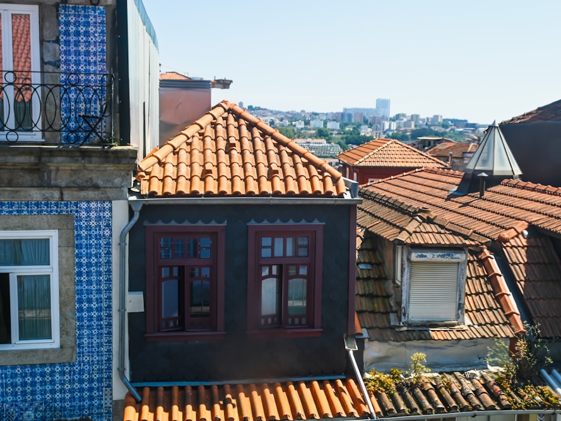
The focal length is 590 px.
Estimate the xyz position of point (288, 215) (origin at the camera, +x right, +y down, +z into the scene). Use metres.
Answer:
(0.12, 0.07, 8.27)

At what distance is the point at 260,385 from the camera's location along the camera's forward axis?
8279mm

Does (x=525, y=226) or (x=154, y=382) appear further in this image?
(x=525, y=226)

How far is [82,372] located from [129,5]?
16.1 ft

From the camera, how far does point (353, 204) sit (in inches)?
331

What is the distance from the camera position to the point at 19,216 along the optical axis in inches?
295

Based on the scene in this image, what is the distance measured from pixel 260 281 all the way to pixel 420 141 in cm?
6064

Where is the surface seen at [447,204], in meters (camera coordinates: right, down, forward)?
(3.57, -0.12, 12.51)

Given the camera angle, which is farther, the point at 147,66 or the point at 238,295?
the point at 147,66

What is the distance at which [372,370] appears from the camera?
8879 mm

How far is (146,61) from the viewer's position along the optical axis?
9.70 m

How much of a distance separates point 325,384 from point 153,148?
5.31 m

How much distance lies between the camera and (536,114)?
620 inches

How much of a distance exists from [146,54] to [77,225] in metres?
3.51

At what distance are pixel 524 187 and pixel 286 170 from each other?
6322 millimetres

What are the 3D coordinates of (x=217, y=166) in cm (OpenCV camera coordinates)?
(-92, -65, 855)

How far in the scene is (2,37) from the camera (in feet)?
24.3

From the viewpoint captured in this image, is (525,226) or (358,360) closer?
(358,360)

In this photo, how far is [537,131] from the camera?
15.1m

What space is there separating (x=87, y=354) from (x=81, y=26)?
4.32 metres

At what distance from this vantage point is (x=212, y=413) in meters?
7.68
